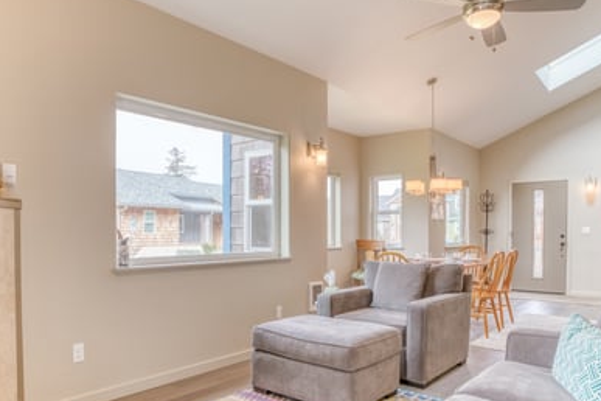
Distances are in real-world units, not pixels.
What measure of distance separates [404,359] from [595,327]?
1503 mm

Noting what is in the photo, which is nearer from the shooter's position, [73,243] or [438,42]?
[73,243]

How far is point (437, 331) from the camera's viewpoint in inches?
135

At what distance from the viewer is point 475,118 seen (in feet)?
25.3

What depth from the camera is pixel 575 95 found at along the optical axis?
8.08 m

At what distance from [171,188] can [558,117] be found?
7505 millimetres

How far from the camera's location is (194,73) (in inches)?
150

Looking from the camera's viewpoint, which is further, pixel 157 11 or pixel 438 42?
pixel 438 42

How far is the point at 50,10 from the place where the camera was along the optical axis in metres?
2.95

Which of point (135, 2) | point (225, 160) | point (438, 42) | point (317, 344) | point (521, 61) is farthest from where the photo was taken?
point (521, 61)

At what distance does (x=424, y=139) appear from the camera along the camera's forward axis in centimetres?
748

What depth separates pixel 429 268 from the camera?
401 centimetres

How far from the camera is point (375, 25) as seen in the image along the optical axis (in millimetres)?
4404

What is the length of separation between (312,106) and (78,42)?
8.34 feet

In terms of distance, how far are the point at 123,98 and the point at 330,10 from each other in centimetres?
188

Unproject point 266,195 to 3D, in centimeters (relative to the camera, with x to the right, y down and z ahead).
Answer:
(-35, -5, 466)

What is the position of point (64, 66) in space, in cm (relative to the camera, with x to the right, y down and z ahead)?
(-153, -87, 300)

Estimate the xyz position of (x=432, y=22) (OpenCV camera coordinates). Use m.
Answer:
(1.26, -1.70, 4.57)

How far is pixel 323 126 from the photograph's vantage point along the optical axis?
205 inches

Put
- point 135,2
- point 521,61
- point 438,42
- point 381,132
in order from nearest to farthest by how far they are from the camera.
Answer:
1. point 135,2
2. point 438,42
3. point 521,61
4. point 381,132

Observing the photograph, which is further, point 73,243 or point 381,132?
point 381,132

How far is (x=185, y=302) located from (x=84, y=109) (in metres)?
1.61

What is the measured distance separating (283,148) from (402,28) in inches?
63.6
